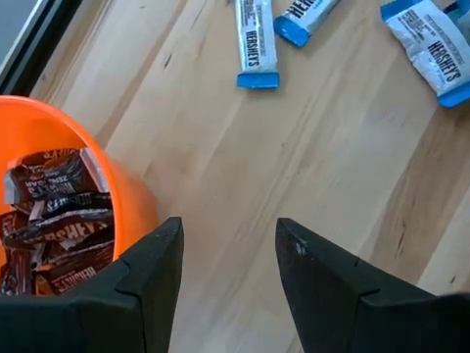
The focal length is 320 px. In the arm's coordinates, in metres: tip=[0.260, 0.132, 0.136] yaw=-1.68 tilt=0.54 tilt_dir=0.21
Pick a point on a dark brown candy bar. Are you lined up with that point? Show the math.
Dark brown candy bar: pixel (78, 224)
Spot straight below the gripper: (252, 232)
Error right in the image ≈ -0.106 m
Error up in the image ≈ 0.006 m
Image right, in the arm's axes = (cos(yaw), sin(yaw)) = (cos(-1.68), sin(-1.68)) = (-0.109, -0.994)
Image up, in the arm's axes = (-sin(yaw), cos(yaw)) = (0.994, -0.109)
Move = error right × image right + error up × image up = -0.106 × (-0.109, -0.994) + 0.006 × (0.994, -0.109) = (0.018, 0.105) m
Goal = tip + move = (0.260, 0.132) + (0.018, 0.105) = (0.278, 0.237) m
Distance to move = √(0.018² + 0.105²) = 0.107 m
Lined up (within 0.02 m)? 0.107 ≥ 0.02, so no
